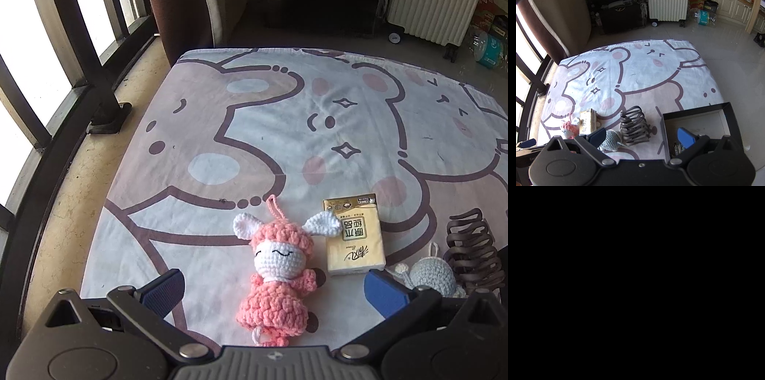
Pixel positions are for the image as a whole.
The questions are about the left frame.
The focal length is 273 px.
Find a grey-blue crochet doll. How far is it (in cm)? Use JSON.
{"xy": [432, 276], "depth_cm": 20.7}
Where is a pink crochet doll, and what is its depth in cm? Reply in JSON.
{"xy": [274, 270], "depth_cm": 22.3}
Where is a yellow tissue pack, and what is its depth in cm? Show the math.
Position in the image: (353, 234)
Edges: (326, 238), (380, 231)
Size in the image = √((380 - 326)² + (238 - 231)²) = 54 px
Real size ≈ 5.2 cm
Depth = focal length × real size / size in the image = 273 × 5.2 / 54 = 26.3 cm
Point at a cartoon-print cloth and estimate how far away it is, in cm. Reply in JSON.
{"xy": [274, 117], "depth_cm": 36.6}
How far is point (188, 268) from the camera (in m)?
0.264
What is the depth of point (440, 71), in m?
0.791
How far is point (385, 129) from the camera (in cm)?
36.0
